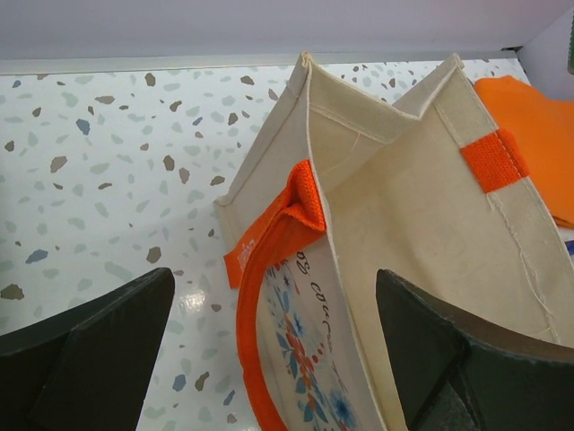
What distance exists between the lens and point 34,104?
1.288ft

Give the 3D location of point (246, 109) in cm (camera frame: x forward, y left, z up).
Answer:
(47.7, 6.4, 14.8)

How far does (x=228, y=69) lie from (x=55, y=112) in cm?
22.2

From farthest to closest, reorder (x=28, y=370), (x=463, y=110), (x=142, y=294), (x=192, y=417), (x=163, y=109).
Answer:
(x=163, y=109), (x=192, y=417), (x=463, y=110), (x=142, y=294), (x=28, y=370)

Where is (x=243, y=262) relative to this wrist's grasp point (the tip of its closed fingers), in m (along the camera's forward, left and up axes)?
(0.202, 0.041, -0.020)

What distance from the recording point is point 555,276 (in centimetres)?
23.5

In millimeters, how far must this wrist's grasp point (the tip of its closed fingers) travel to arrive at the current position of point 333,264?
34

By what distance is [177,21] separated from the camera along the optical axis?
44.3 centimetres

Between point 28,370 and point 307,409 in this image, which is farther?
point 307,409

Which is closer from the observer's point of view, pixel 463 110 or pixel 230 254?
pixel 463 110

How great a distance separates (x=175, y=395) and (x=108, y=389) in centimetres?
29.4

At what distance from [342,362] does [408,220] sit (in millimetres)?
162

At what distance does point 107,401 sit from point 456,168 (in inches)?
10.53

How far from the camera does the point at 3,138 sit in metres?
0.372

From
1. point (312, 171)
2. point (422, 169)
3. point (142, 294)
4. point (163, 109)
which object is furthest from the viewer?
point (163, 109)

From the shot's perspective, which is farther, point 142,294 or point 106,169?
point 106,169

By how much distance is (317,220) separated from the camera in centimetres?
17.1

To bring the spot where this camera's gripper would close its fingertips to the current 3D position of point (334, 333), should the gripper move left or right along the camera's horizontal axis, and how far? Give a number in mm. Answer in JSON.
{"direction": "right", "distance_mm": 35}

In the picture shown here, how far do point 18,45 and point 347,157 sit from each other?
424 millimetres

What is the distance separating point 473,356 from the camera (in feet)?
0.234

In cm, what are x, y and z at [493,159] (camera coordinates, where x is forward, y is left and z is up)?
(24.9, -14.4, 4.2)

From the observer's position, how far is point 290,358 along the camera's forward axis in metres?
0.368

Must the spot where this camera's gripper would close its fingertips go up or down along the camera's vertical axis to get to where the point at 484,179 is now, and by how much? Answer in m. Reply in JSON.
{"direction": "up", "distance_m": 0.053}

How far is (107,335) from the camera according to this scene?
0.093m

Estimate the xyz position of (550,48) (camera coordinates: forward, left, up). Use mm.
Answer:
(716, -533, 351)

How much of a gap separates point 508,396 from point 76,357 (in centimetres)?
9.0

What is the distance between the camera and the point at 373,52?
0.594m
